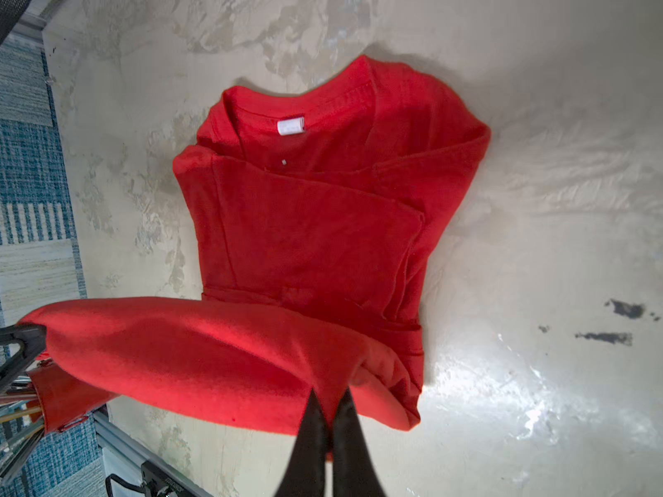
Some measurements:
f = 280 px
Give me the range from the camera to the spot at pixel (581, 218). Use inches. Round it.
Its depth is about 6 inches.
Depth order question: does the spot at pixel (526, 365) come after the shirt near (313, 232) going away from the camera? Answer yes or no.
No
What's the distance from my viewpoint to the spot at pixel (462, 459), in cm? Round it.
Roughly 21 centimeters from the viewpoint.
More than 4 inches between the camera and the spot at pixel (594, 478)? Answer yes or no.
Yes
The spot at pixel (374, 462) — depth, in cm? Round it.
Maybe 25 centimeters.
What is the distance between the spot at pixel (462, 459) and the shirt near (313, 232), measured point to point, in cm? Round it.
roughly 20 centimeters
